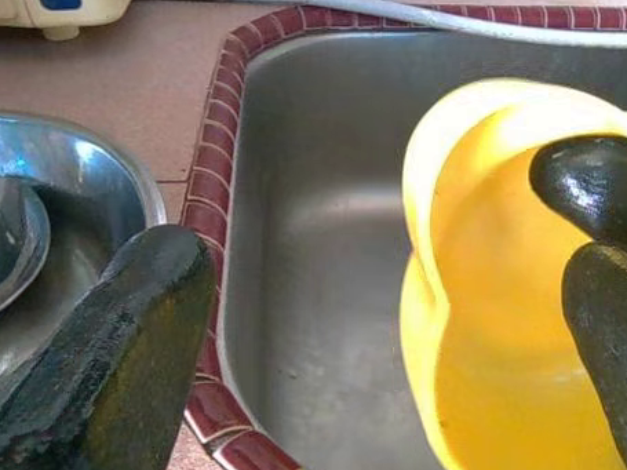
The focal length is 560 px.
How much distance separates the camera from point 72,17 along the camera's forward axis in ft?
0.92

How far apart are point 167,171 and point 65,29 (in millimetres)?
138

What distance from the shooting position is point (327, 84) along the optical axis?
1.232 ft

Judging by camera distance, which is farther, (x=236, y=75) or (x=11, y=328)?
(x=236, y=75)

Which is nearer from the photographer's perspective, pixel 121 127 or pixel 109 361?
pixel 109 361

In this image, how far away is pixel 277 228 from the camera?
39.4 cm

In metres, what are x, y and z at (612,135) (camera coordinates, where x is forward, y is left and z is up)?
(0.116, -0.065, 0.022)

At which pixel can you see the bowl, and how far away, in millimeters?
(516, 363), 142 millimeters

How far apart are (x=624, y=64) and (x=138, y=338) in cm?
41.4

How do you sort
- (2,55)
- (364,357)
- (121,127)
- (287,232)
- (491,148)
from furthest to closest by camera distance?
(287,232) > (364,357) > (2,55) > (121,127) > (491,148)

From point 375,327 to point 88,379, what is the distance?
0.31 meters

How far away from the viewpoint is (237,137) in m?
0.27

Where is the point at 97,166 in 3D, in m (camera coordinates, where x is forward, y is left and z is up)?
(0.189, 0.072, 0.023)

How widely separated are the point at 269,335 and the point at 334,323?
0.151ft

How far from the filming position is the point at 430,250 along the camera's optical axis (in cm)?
12.0

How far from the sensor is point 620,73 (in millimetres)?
383

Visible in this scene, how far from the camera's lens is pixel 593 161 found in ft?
0.38

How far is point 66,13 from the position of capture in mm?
279
